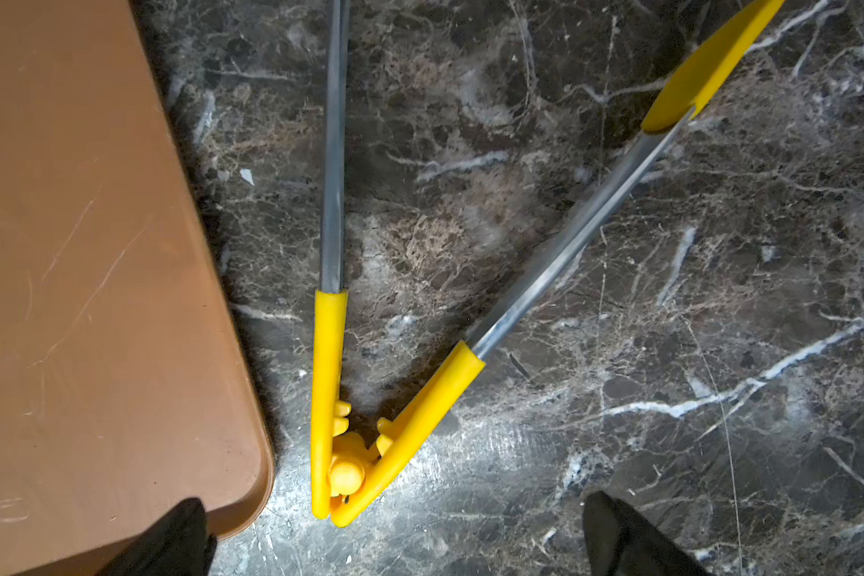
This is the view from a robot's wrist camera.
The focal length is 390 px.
**Is the brown tray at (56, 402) left or right of the robot hand?**
left

**Camera distance of the brown tray? Give it in centimeters. Roughly is fine.**
19

